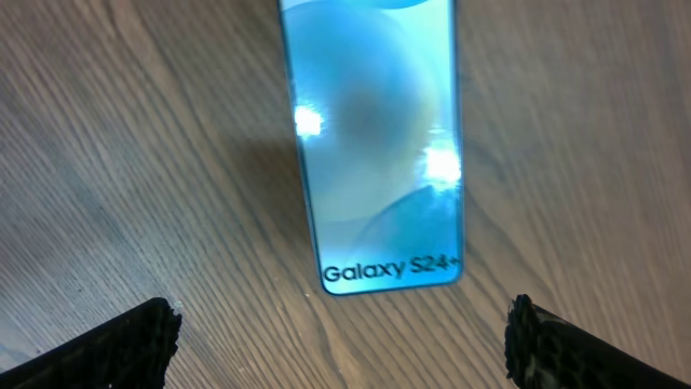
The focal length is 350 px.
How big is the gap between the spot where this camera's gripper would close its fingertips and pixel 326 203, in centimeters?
8.3

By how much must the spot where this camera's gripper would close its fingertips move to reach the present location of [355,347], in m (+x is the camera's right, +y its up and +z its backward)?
(0.006, -0.056, -0.110)

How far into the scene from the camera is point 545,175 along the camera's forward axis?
7.07 inches

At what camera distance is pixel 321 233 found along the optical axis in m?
0.177

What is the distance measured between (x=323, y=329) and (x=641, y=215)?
0.607ft

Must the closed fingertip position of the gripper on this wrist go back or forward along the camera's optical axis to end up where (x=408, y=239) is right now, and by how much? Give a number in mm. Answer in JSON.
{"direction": "forward", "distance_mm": 82}

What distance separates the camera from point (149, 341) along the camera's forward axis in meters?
0.085

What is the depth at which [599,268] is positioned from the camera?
7.67 inches

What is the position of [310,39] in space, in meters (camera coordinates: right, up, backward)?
(-0.016, 0.068, -0.152)

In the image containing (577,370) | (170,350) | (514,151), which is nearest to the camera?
(577,370)

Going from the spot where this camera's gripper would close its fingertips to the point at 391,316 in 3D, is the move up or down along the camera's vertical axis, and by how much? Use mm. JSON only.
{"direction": "down", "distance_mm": 35}

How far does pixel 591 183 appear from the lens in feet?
0.594

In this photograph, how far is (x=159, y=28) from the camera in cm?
15.8

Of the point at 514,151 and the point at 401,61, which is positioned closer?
the point at 401,61

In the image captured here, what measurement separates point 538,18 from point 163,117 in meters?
0.182

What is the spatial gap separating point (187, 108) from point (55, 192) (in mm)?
84

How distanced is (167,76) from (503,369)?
0.808 ft

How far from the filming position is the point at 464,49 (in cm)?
16.3

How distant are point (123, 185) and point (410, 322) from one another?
0.171m

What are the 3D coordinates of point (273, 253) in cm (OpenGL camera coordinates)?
(-3.9, -3.1, -18.9)

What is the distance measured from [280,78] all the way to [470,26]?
0.298 feet

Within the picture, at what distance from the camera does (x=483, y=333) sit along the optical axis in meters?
0.204

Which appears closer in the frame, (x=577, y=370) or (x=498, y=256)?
(x=577, y=370)

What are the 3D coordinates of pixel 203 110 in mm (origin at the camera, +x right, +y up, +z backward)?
(-69, 41, -168)

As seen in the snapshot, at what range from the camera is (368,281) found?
183 millimetres

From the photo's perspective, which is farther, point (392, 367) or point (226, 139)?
point (392, 367)

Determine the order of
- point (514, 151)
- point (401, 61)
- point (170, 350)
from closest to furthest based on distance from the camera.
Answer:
point (170, 350)
point (401, 61)
point (514, 151)
